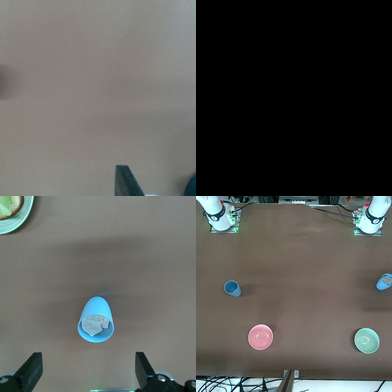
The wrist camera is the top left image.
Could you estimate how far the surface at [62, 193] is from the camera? The estimated depth of the surface at [62, 193] from the camera is 63.8 cm.
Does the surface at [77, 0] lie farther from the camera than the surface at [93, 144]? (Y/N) N
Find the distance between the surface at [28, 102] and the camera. The distance between the lens and the surface at [28, 102] is 56.3 cm.
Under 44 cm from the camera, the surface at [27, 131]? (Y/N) N
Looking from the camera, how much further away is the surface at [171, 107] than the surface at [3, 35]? Depth-wise, the surface at [171, 107] exceeds the surface at [3, 35] by 10.1 cm.
